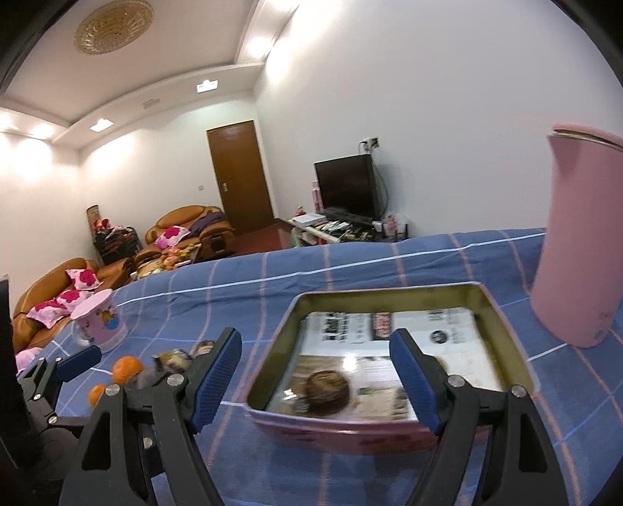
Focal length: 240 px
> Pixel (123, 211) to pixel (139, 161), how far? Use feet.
3.1 feet
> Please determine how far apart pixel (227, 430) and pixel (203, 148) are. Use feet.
14.8 feet
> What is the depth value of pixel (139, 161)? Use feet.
10.1 feet
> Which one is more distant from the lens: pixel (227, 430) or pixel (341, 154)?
pixel (341, 154)
